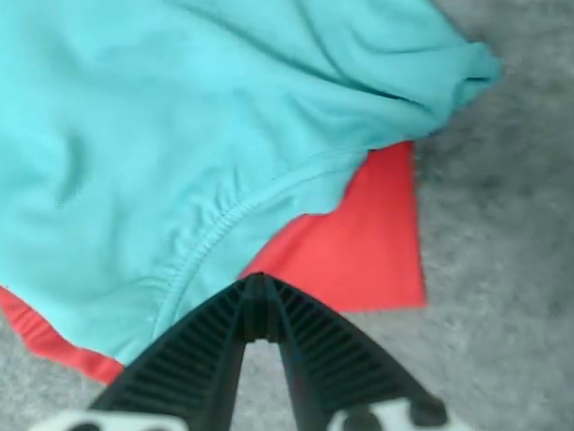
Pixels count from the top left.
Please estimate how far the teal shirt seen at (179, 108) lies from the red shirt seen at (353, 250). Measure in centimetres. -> 10.8
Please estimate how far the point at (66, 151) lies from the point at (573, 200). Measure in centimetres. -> 23.3
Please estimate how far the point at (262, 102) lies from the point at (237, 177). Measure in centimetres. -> 3.7
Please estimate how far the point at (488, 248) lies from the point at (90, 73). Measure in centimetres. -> 20.3
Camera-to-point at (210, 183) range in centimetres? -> 20.6
